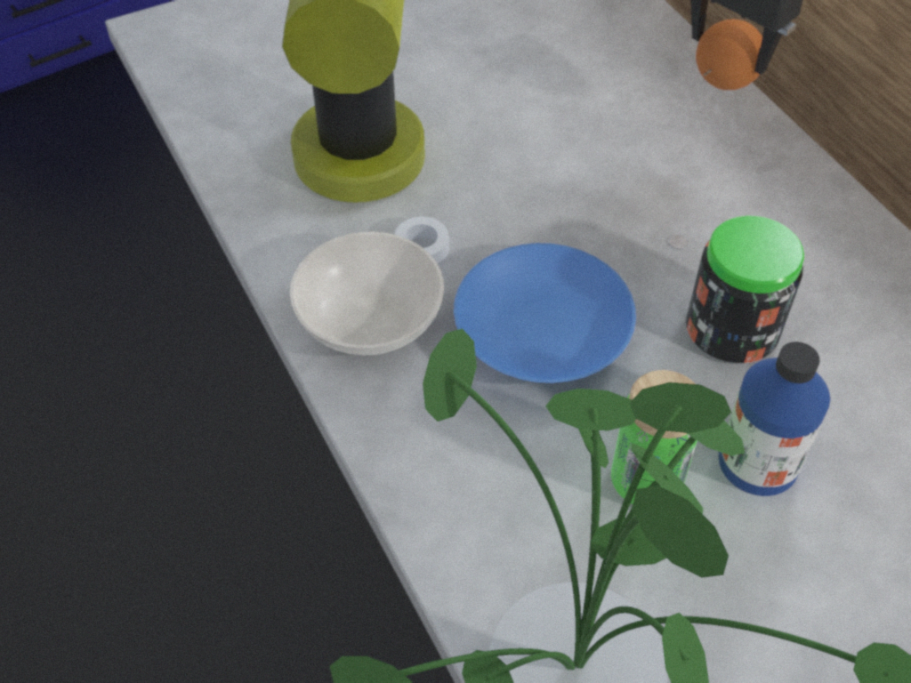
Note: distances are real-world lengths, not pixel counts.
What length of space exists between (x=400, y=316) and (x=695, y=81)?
18.65 inches

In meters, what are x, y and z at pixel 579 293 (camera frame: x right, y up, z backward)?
(0.118, 0.046, -1.068)

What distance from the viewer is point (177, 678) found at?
60.90 inches

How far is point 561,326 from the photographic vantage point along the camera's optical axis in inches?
41.22

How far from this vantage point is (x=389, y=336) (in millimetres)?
1039

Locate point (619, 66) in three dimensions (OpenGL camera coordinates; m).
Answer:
(0.188, 0.315, -1.290)

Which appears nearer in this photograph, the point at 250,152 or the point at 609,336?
the point at 609,336

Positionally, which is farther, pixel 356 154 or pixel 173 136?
pixel 173 136

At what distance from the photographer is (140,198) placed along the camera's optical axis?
2124 mm

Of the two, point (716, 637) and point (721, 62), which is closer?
point (716, 637)

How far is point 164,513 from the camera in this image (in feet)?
5.597

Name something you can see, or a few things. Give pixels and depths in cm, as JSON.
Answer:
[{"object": "jar", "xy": [745, 289], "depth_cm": 94.8}, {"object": "bottle", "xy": [777, 421], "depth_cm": 86.0}]

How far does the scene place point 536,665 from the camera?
0.739 m

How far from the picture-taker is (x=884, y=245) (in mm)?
1116

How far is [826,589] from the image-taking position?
2.911ft

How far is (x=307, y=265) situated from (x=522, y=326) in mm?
208

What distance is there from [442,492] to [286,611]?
0.750 metres

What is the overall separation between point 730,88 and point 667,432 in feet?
1.323
